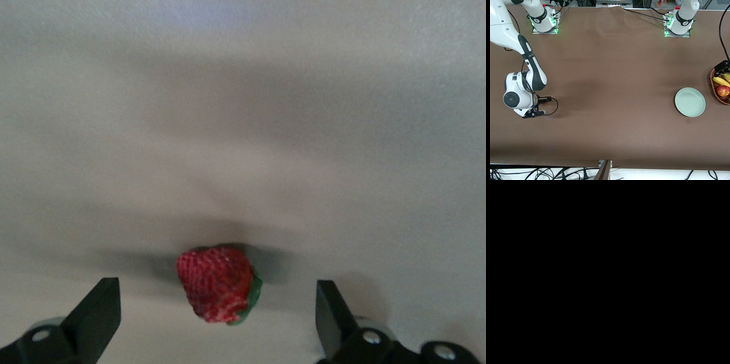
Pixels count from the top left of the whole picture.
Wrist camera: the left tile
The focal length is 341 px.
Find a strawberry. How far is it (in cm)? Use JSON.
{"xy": [217, 283], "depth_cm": 14.1}
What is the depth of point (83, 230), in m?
0.154
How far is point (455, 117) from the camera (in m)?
0.138
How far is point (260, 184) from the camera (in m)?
0.147
